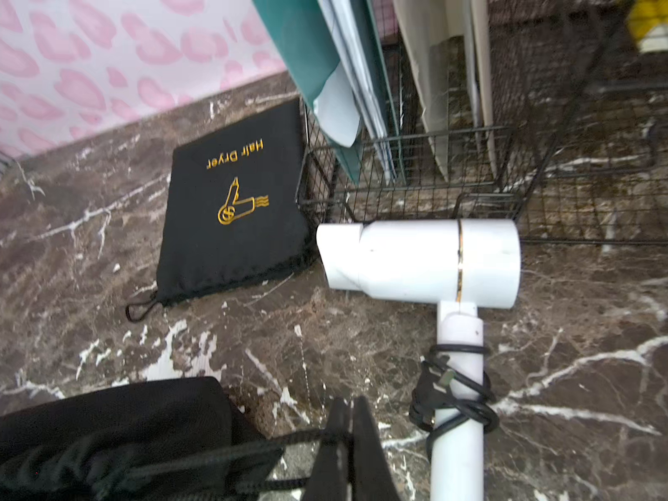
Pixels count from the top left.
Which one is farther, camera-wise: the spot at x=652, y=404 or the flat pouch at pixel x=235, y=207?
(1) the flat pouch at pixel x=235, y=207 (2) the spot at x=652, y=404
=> 1
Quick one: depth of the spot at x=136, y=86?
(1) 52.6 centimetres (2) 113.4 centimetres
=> 1
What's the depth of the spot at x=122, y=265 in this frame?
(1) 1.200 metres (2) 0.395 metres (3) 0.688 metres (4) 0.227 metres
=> 2
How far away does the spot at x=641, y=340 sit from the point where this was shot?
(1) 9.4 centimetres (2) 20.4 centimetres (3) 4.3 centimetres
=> 2
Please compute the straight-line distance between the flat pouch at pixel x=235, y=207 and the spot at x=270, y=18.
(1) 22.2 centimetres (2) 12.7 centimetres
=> 1
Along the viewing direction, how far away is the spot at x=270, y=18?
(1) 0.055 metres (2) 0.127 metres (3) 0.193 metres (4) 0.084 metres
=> 3
